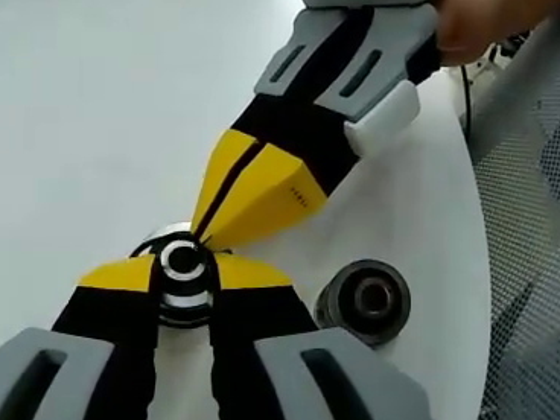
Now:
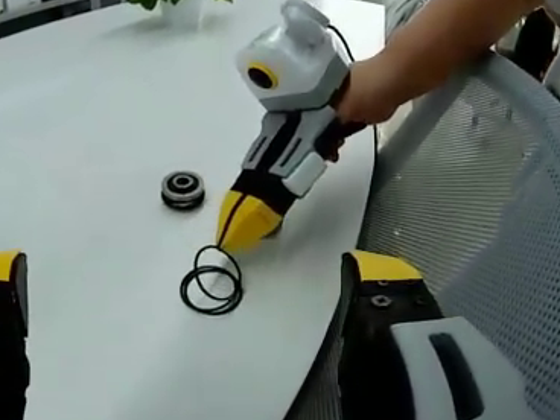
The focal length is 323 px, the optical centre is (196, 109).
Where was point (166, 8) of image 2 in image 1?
out of view
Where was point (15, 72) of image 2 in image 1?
out of view
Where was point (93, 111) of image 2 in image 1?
[9, 83]
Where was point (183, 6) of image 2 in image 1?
out of view
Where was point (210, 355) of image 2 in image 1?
out of view
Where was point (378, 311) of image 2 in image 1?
on the gripper
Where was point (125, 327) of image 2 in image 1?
out of view
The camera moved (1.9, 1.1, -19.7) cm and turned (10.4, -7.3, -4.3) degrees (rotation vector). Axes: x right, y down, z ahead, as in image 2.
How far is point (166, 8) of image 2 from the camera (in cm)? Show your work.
Match in image 1: out of view, so can't triangulate
Depth by eye ≈ 95.7 cm
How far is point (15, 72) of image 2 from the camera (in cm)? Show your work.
Match in image 1: out of view, so can't triangulate
Depth by eye ≈ 67.4 cm
